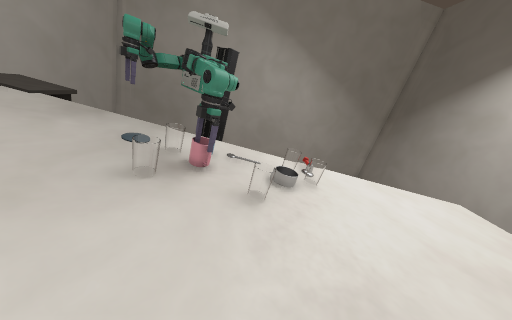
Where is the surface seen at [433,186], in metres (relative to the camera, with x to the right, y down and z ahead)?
(1.849, 0.276, 1.948)

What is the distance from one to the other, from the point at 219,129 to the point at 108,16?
7.757 feet

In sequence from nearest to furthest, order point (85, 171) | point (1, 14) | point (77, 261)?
point (77, 261) → point (85, 171) → point (1, 14)

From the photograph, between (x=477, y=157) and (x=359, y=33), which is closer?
(x=477, y=157)

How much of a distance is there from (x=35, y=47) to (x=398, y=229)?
2.928 metres

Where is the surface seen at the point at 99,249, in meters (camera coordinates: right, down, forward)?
(-0.273, 0.156, 0.327)

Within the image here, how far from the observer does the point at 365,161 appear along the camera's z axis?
3.085 metres

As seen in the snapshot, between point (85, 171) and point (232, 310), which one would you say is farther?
point (85, 171)

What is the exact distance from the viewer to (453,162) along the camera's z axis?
182.5cm

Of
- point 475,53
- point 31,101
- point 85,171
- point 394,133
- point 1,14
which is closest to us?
point 85,171

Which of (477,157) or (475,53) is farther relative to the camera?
(475,53)

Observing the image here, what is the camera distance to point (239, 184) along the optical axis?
675 millimetres

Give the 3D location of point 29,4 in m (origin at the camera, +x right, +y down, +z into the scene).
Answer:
(-1.858, -1.275, 1.534)

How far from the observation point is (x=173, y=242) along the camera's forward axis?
380mm

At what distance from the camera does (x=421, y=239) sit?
67.0 centimetres

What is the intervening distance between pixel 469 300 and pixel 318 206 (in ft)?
1.346

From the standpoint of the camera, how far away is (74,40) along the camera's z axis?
196.2cm

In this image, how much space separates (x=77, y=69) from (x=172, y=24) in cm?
122.7

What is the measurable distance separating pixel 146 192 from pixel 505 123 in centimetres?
257.8

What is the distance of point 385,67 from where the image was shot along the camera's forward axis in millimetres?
2606

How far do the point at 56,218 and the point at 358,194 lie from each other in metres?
1.036

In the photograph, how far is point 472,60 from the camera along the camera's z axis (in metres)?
1.893

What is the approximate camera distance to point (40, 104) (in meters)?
0.850
